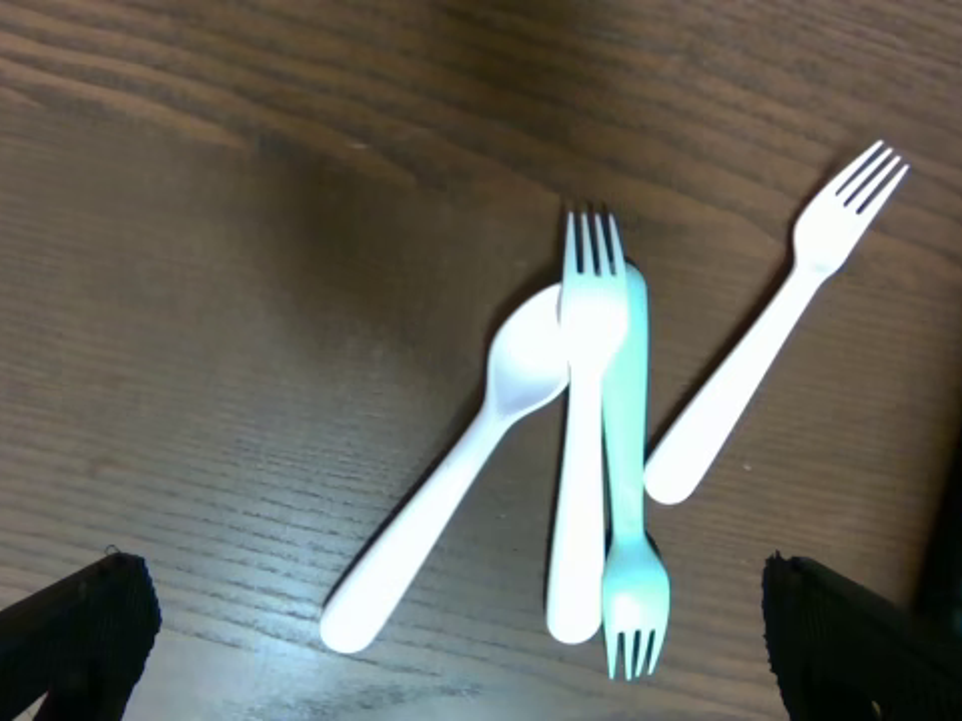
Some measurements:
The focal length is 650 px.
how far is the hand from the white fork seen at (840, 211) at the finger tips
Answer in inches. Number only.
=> 9.4
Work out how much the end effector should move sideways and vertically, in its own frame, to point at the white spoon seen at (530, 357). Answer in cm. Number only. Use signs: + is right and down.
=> +2.9, +3.1
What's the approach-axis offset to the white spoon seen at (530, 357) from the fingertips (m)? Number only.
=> 0.144
